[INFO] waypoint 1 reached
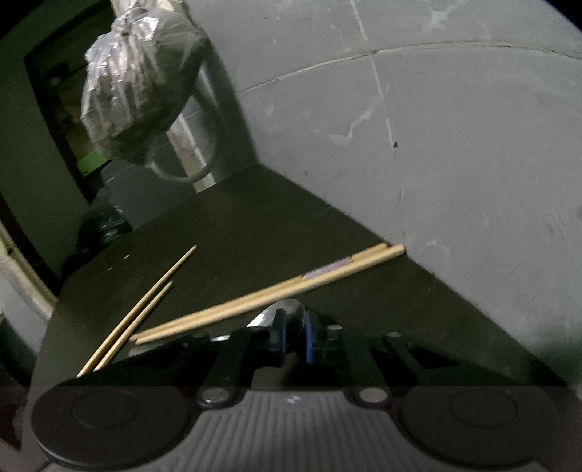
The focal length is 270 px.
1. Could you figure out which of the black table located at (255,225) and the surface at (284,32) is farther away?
black table located at (255,225)
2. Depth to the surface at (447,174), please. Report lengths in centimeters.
11.9
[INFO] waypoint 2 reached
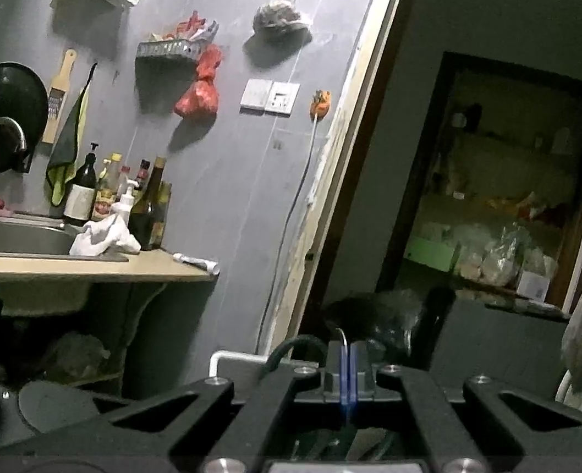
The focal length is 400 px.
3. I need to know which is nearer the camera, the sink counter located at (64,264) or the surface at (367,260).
sink counter located at (64,264)
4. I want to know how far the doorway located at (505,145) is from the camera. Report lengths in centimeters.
189.6
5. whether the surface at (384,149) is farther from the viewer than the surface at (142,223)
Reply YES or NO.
YES
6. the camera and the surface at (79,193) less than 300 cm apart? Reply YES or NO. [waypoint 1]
YES
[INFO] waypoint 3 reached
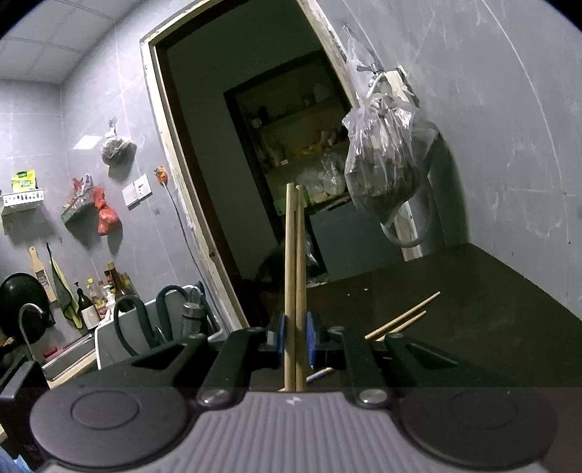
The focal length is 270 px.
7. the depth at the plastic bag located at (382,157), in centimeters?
51.5
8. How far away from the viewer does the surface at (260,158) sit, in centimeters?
211.6
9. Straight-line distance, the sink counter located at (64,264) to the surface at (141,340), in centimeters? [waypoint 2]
56.3
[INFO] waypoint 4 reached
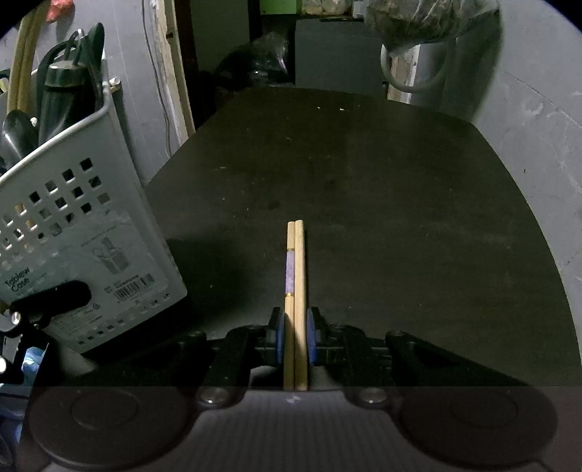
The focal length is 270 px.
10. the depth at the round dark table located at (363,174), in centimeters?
27.9
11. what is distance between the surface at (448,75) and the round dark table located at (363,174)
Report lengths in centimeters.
52.5
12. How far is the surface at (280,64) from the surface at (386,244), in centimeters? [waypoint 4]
163.9
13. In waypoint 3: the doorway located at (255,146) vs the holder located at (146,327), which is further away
doorway
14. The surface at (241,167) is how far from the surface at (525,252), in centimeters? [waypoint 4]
33.0
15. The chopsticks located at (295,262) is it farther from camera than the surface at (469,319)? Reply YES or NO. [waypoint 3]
NO
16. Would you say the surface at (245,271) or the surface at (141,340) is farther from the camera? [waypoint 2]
surface at (141,340)
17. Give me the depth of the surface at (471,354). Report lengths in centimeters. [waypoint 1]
11.6
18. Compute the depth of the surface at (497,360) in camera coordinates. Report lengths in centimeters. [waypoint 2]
106.2
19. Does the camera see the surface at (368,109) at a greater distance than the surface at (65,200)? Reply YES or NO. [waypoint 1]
NO
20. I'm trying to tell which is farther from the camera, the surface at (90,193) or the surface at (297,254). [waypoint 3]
surface at (90,193)
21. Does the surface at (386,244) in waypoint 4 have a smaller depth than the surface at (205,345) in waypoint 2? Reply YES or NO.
YES
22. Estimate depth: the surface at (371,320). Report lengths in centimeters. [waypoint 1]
15.9
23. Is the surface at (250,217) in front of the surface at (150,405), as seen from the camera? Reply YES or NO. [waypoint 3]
NO
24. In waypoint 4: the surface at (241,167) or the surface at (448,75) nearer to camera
surface at (241,167)
